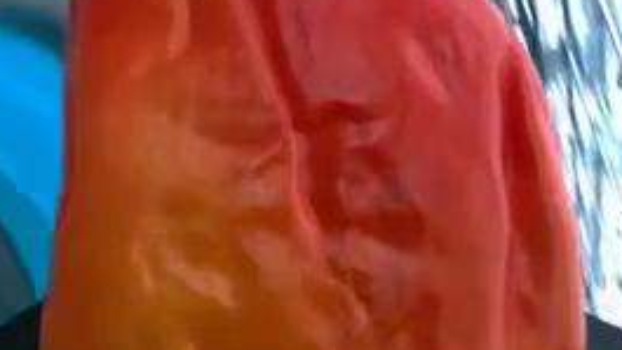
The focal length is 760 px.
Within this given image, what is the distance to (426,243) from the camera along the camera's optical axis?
68 mm

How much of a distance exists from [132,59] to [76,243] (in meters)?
0.018

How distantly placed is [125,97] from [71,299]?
1.9 centimetres

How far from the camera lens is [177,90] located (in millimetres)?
70

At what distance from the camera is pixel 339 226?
2.64 inches

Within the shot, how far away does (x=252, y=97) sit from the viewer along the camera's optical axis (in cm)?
6.9

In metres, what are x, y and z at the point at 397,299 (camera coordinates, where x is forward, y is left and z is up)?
(0.066, -0.007, -0.011)

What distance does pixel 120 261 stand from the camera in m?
0.064

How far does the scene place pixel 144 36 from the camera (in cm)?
7.2

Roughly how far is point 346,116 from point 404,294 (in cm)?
1.7

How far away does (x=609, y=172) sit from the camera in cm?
417.6

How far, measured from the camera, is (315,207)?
0.221ft

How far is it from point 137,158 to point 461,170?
0.029 meters

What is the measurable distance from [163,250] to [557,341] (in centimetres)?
3.6

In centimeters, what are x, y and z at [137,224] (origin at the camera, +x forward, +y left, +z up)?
(6.5, 1.5, -0.4)

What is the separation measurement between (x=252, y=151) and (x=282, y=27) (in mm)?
13

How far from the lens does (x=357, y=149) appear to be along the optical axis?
69mm

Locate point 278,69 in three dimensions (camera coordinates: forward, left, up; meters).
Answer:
(0.070, 0.003, 0.010)
